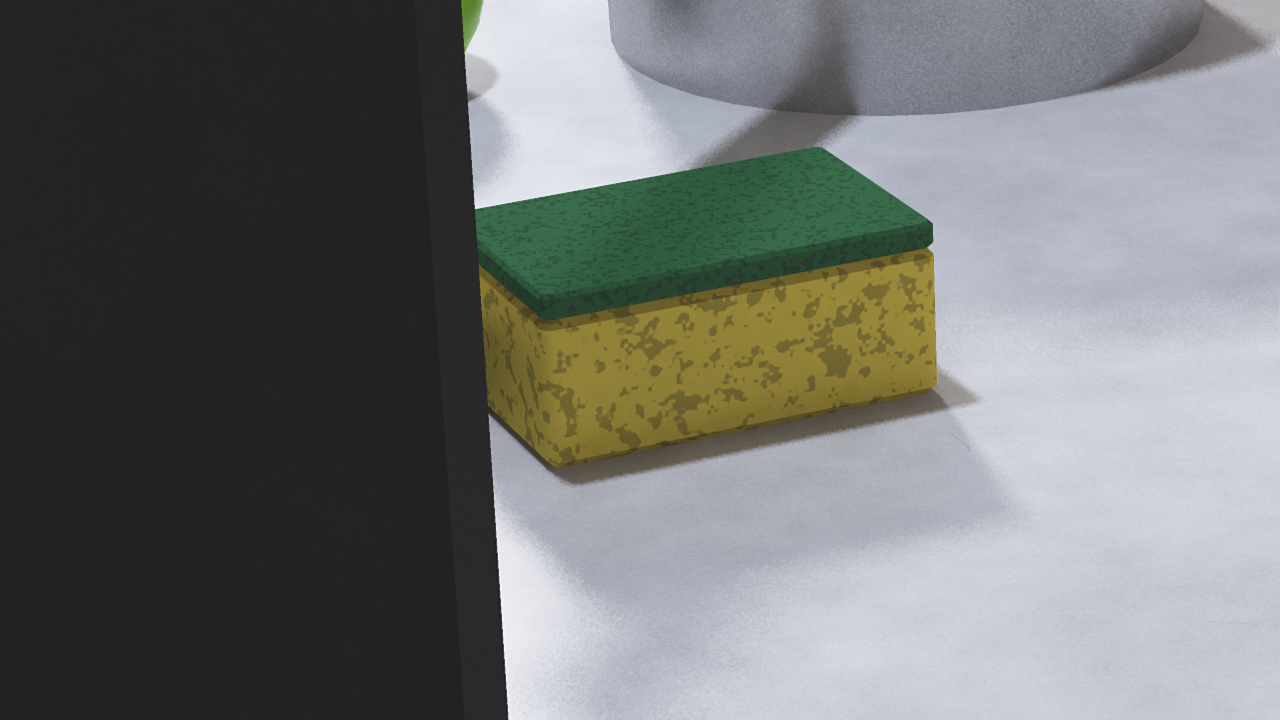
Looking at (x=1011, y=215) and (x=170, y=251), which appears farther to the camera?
(x=1011, y=215)

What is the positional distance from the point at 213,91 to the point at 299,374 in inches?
1.50

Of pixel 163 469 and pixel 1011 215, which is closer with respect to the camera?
pixel 163 469

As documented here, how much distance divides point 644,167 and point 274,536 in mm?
568

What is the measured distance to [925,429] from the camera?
38.78 inches

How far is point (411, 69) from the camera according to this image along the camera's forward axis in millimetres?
549

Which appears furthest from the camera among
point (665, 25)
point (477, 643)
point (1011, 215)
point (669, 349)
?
point (665, 25)

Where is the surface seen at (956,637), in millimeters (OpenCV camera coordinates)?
(62, 54, 886)

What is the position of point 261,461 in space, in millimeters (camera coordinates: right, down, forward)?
(-50, 13, 592)

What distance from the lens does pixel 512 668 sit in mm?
883

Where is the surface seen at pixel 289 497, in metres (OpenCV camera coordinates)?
(-0.046, 0.018, 0.590)

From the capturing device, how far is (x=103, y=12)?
0.585 m

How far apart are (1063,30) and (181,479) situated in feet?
2.014

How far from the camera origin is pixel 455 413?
56.7 centimetres

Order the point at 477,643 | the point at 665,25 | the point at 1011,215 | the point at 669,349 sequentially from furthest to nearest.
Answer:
the point at 665,25, the point at 1011,215, the point at 669,349, the point at 477,643

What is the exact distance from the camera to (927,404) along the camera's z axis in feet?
3.275

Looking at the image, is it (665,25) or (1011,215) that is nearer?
(1011,215)

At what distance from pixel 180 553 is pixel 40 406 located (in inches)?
1.20

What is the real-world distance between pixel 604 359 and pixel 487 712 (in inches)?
15.25

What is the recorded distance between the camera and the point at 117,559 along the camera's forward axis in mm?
620

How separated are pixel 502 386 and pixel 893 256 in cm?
9.0

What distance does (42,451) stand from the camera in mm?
624

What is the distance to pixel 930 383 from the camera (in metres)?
1.002
